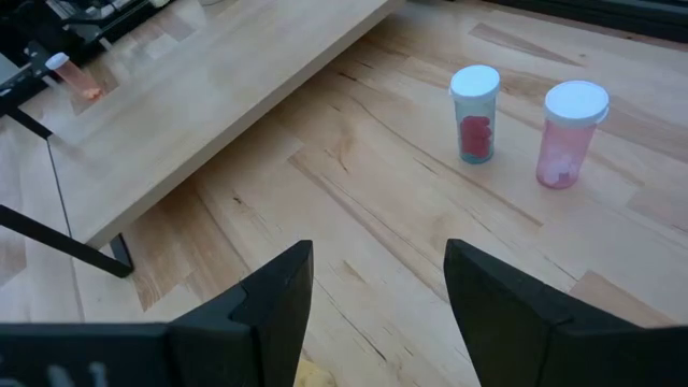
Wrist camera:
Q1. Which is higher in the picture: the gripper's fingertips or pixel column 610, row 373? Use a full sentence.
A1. In the picture, the gripper's fingertips appear higher than pixel column 610, row 373.

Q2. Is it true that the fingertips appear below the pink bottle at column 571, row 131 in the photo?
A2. Yes.

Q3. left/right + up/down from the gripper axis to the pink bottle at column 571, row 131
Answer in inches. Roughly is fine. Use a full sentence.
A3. In the gripper's frame, pointing the fingers straight at the pink bottle at column 571, row 131 calls for a shift of 4 in to the right and 1 in up.

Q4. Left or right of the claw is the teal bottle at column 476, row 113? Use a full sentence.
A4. To grasp the teal bottle at column 476, row 113, the jaws have to slide right.

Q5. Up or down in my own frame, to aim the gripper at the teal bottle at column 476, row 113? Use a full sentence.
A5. To aim directly at the teal bottle at column 476, row 113, the end effector must shift, in its own frame, up.

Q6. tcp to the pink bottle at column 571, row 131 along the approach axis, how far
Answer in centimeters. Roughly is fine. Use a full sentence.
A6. Depth-wise, along the approach, the pink bottle at column 571, row 131 lies in front of the fingers by 8 cm.

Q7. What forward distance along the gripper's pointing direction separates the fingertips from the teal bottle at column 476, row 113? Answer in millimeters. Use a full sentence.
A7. The teal bottle at column 476, row 113 lies ahead of the gripper tips, along the gripper axis, by 110 mm.

